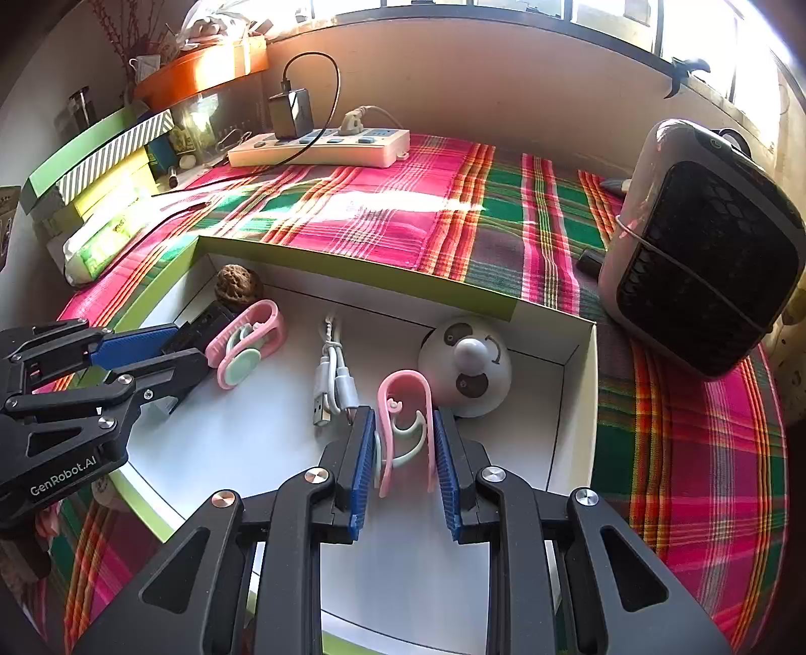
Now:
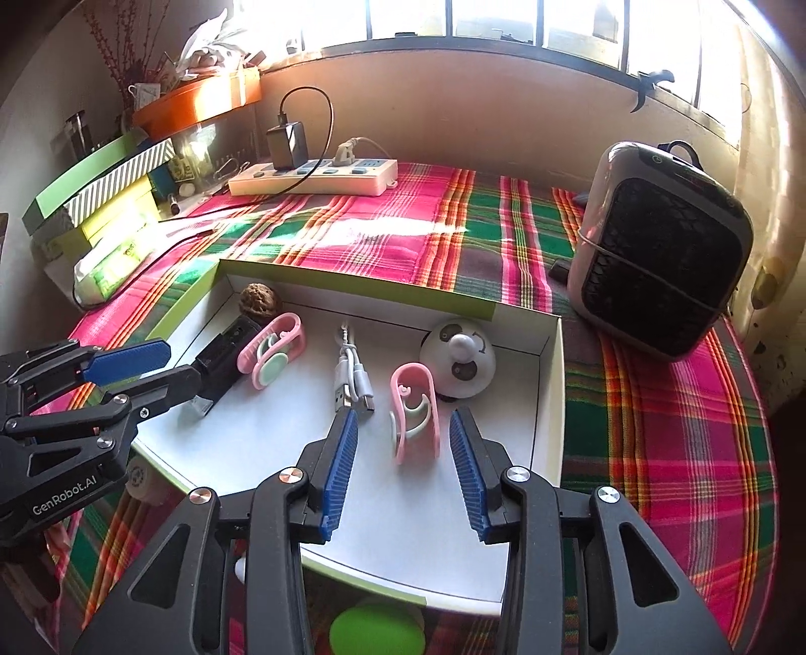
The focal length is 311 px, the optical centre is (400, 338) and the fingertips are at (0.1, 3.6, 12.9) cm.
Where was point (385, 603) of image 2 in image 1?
out of view
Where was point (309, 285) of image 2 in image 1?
[296, 267]
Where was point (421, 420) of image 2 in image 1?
[414, 445]
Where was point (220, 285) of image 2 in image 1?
[201, 265]
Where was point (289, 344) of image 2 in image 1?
[263, 337]
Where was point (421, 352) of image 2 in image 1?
[421, 354]
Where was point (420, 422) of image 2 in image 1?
[413, 447]
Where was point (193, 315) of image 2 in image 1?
[169, 298]
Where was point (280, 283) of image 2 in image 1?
[264, 264]
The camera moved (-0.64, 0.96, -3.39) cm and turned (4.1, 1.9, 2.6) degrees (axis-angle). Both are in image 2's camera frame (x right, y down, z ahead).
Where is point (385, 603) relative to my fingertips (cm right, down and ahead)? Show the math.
Same point in image 1: out of view, so can't triangulate
Depth: about 7.7 cm
Right of the camera: about -0.5 cm
Down from the camera: about 9.1 cm
From the fingertips = (right, down, depth) - fingertips = (-0.5, 9.1, 7.7) - (0.1, 3.6, 12.9) = (-0.6, 5.5, -5.2) cm
If I closed now, would that point be between the fingertips? no
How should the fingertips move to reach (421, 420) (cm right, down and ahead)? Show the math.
Same point in image 1: (414, 445)
Lens distortion: small
Without the rotation = (414, 445) rotated by (-4.1, -1.9, -2.6) degrees = (409, 470)
Disparity in y = 470 - 420 = 50 px
Pixels from centre = 470 - 338 = 132 px
Depth = (focal length * move down - pixels from centre * move ahead) / disparity = (311 * 0.96 - 132 * (-3.39)) / 50 = (298.56 - (-447.48)) / 50 = 746.04 / 50 = 14.9 cm
Right of the camera: about 1.0 cm
Down from the camera: about 4.1 cm
From the fingertips = (right, down, depth) - fingertips = (1.0, 4.1, 14.9) - (0.1, 3.6, 12.9) = (0.9, 0.5, 2.0) cm
If I closed now, would that point be between the fingertips? no
